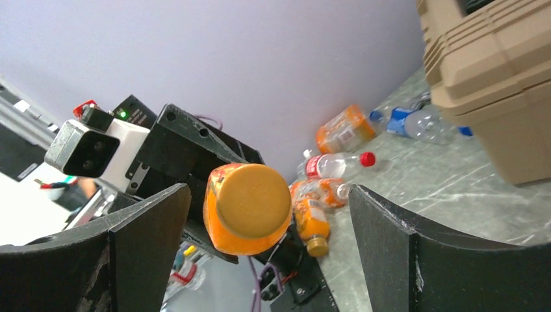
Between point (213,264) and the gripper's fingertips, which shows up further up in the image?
the gripper's fingertips
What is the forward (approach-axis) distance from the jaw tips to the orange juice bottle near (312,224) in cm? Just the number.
17.9
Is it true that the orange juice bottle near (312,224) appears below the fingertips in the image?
yes
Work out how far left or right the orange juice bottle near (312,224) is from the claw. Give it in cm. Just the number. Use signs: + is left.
-7.0
